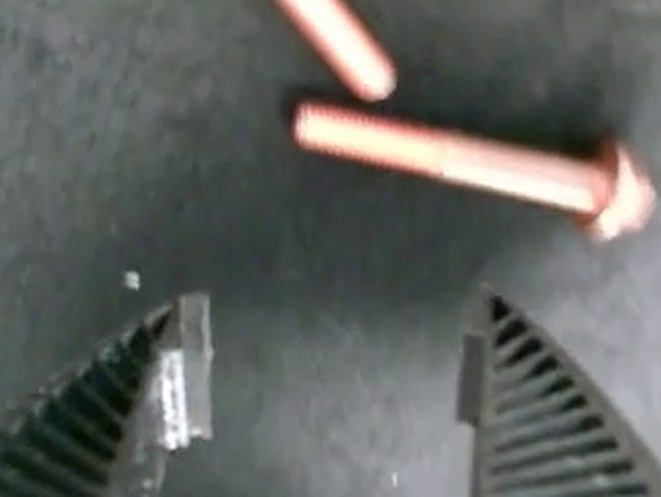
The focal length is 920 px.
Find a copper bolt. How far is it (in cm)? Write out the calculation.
Location: (609, 192)
Opposite edges: (324, 153), (653, 197)
Span in pixels = sqrt((653 - 324)^2 + (197 - 153)^2) = 332 px
Real span: about 6.6 cm
Distance = focal length * real span / span in pixels = 920 * 6.6 / 332 = 18.3 cm
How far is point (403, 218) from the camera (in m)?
0.19
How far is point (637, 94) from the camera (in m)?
0.18
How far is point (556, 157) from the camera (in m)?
0.18
